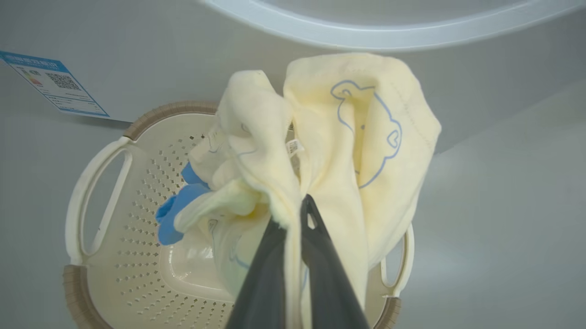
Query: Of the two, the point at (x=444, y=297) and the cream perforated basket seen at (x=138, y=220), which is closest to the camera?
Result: The cream perforated basket seen at (x=138, y=220)
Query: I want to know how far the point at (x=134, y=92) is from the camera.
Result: ~21.4 cm
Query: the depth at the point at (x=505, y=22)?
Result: ~15.4 cm
